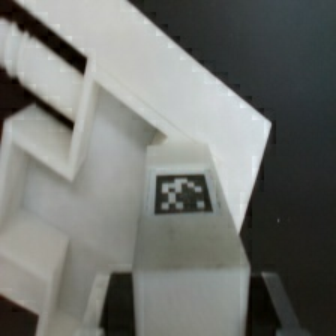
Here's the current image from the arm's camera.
> Tell me how far into the scene the tagged bar located at (x=183, y=210) sits, measured from the camera. (in cm)
7.6 centimeters
> Tell me how far into the scene the surface at (x=240, y=143) sits, measured from the camera. (in cm)
12.1 centimeters
> Tell me how far into the scene the surface at (x=42, y=207) sits, measured from the camera. (in cm)
14.8 centimeters
